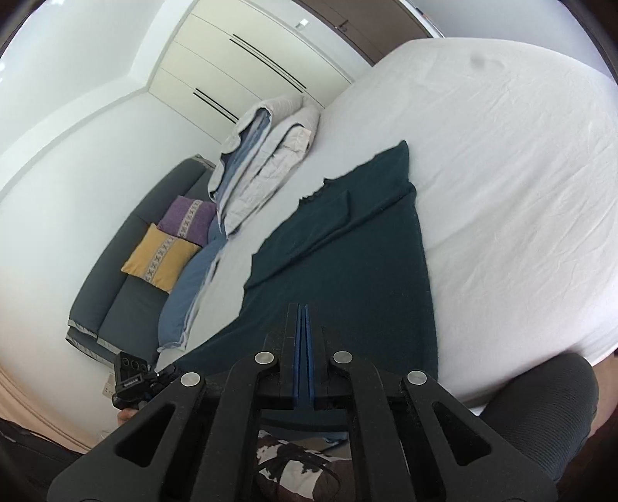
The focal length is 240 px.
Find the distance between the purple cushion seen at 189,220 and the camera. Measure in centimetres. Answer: Roughly 153.6 cm
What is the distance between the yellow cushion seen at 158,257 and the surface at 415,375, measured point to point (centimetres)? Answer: Roughly 155.8 cm
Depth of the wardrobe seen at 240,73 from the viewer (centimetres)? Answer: Roughly 191.9 cm
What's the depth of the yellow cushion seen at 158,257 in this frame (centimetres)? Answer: Roughly 130.9 cm
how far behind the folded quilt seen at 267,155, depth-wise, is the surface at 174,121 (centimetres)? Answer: Roughly 120.0 cm
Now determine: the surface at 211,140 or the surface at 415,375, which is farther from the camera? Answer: The surface at 211,140
